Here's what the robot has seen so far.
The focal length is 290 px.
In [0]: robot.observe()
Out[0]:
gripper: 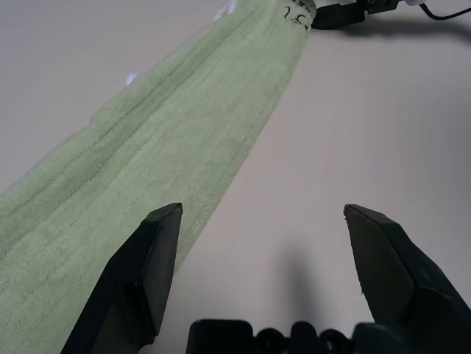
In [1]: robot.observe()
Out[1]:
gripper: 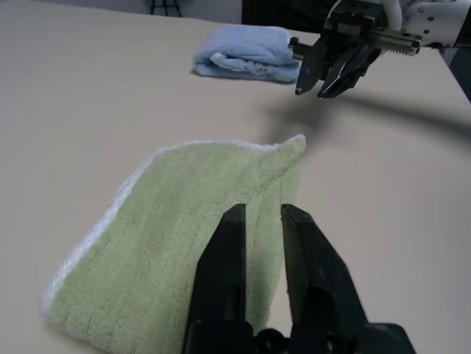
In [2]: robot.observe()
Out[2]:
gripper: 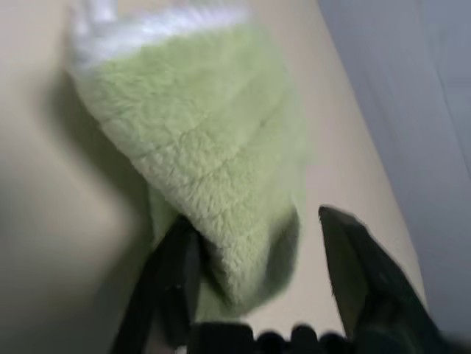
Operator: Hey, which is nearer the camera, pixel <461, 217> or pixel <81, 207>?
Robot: Pixel <81, 207>.
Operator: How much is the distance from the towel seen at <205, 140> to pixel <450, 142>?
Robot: Looks like 0.873 m.
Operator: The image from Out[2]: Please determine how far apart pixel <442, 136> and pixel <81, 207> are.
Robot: My estimate is 0.895 m.
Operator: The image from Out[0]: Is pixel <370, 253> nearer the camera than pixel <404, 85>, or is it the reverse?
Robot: Pixel <370, 253> is closer to the camera.
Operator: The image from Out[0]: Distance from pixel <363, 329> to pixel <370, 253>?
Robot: That's roughly 0.040 m.
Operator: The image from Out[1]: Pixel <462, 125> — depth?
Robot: Pixel <462, 125> sits about 0.354 m away.
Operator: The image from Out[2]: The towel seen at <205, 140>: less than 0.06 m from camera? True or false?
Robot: False.
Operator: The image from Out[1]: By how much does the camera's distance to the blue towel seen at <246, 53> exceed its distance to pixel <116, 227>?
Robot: The blue towel seen at <246, 53> is 0.229 m farther back.
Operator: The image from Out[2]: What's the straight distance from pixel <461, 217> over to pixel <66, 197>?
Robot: Looks like 1.060 m.
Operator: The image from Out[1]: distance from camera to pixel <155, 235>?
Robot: I'd say 0.194 m.
